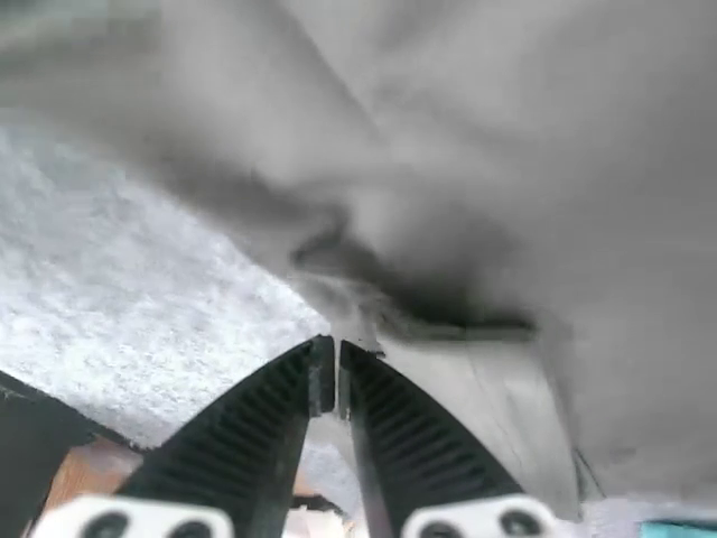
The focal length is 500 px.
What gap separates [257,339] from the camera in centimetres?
17.3

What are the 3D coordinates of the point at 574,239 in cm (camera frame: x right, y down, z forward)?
(5.1, -0.8, 12.6)

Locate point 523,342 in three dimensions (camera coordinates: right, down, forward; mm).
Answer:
(42, 20, 139)

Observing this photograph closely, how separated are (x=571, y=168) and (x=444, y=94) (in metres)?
0.033

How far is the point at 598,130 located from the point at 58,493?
28.3 centimetres

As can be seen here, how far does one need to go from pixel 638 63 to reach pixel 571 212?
3.6 cm

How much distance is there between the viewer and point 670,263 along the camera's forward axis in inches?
5.02

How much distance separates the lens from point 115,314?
6.78 inches

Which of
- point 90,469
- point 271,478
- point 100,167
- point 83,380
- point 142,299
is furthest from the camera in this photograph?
point 90,469

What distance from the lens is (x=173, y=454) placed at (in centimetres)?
8.8

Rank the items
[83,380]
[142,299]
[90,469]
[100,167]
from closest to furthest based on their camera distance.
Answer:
[100,167], [142,299], [83,380], [90,469]

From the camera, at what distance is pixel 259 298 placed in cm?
15.8

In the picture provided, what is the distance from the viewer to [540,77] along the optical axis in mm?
97

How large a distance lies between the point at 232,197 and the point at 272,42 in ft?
0.142

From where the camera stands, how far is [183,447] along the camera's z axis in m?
0.089

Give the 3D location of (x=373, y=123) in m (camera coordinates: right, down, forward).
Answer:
(0.001, -0.032, 0.109)

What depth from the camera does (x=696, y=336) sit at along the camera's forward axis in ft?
0.478

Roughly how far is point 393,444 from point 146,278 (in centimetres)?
10.1

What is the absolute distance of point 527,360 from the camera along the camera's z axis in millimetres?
141

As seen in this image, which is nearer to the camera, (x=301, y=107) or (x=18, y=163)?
(x=301, y=107)

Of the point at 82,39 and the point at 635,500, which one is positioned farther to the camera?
the point at 635,500

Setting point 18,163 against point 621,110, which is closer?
point 621,110

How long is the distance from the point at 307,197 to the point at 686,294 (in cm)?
10.3
